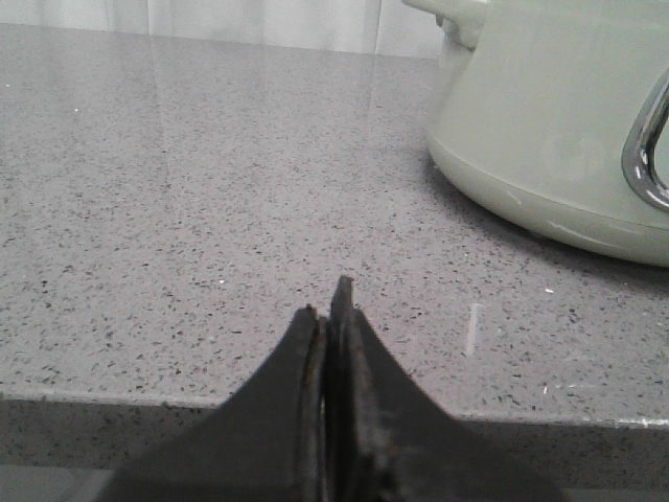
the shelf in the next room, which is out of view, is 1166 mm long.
[request] the depth at the pot at 564,116? Use a full sentence.
[reply] The camera is separated from the pot at 564,116 by 10 in.
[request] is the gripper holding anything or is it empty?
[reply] it looks empty
[request] Distance of pixel 513,358 relative to the pot at 564,116? Use a full sentence.
[reply] The distance separating the pot at 564,116 and pixel 513,358 is roughly 5 in.
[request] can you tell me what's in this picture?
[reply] a dark gripper points at a speckled grey countertop, with part of a pale green rounded container with a metal handle on the right.
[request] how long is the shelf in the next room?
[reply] the shelf is 1166 mm long.
